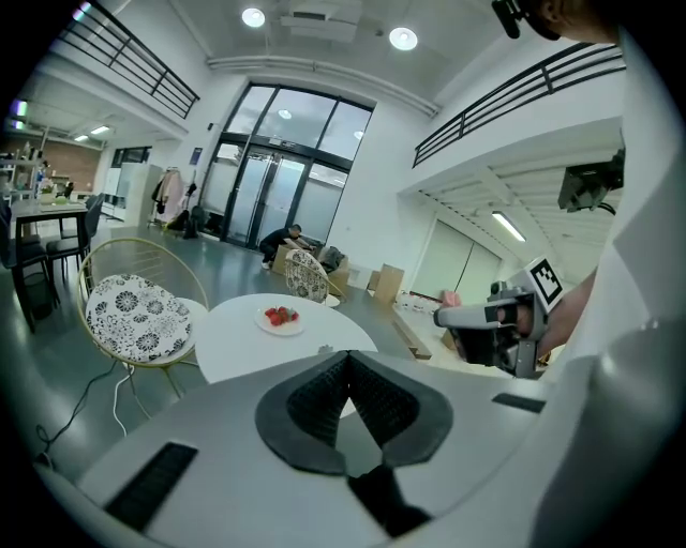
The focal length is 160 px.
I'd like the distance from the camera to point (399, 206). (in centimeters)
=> The camera is 343.4 centimeters from point (399, 206).
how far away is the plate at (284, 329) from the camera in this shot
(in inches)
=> Roughly 16.3 inches from the viewpoint.
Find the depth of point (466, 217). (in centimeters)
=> 357.1 centimeters from the camera.
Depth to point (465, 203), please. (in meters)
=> The camera is 2.807 meters from point (465, 203).
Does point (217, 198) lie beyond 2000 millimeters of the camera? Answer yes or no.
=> yes
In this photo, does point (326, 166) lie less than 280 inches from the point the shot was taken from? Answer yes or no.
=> yes
